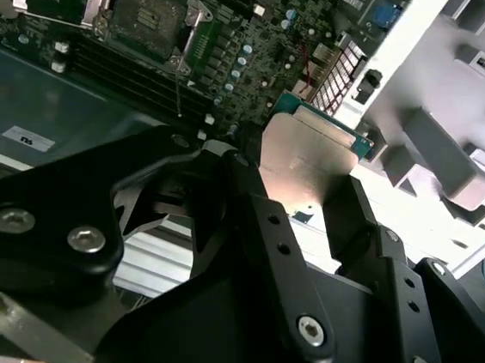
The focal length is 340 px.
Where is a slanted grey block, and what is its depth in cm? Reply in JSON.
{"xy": [467, 185], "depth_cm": 25.6}
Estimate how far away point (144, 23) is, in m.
0.310
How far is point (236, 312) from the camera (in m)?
0.067
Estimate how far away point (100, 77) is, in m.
0.339
